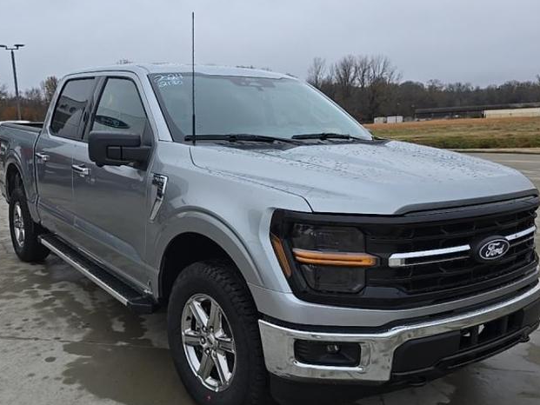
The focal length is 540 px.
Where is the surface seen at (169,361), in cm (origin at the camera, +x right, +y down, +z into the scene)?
(-66, 104, 346)

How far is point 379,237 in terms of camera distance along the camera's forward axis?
2243 mm

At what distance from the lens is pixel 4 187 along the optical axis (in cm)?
600

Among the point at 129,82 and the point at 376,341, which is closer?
the point at 376,341

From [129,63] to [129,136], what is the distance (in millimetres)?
1187

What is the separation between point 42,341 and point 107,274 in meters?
0.65

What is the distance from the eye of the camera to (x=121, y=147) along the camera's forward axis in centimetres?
302

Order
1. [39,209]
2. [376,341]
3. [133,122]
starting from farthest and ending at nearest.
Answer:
[39,209], [133,122], [376,341]

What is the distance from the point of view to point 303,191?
7.61 feet

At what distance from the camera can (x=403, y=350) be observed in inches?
88.8

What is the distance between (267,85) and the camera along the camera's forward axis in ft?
13.3

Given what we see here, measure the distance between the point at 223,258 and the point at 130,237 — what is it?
0.96m

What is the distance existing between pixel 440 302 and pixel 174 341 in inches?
56.6

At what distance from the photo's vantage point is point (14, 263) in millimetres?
5718

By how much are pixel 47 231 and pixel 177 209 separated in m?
2.99

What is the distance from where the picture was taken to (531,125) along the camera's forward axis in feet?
186

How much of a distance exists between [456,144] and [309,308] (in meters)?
33.9

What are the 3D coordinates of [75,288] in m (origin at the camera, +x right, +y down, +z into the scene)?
(-1.81, 0.80, 4.85)

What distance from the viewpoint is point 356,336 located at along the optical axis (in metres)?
2.23

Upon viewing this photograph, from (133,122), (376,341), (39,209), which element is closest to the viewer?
(376,341)

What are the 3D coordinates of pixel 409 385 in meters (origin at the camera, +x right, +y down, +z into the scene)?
(0.59, 0.79, 2.36)

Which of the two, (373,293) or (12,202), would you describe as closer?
(373,293)

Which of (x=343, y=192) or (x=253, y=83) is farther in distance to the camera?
(x=253, y=83)
